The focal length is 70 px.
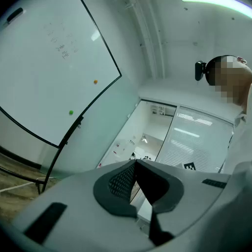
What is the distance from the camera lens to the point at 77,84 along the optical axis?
469mm

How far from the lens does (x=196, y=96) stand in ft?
3.824

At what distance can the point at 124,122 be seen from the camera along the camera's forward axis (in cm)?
161.4

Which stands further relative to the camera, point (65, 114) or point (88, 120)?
point (88, 120)

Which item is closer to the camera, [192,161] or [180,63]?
[192,161]

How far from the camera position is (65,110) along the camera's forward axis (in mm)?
473

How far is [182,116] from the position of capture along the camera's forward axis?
114.6 cm

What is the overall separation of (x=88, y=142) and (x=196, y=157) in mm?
1729

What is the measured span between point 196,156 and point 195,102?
1077mm

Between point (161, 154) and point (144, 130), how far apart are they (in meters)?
2.256

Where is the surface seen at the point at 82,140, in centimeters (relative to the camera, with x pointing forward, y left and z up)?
(111.4, 70.2, -23.3)

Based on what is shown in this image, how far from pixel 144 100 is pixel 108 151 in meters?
1.481

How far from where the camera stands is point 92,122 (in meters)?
1.162

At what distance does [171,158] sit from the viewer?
3.067 feet

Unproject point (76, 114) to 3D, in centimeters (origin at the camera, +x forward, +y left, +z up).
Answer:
(54.9, 40.2, 8.8)

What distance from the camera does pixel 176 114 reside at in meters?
1.215

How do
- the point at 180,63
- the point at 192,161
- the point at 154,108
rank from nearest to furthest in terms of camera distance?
the point at 192,161 → the point at 180,63 → the point at 154,108
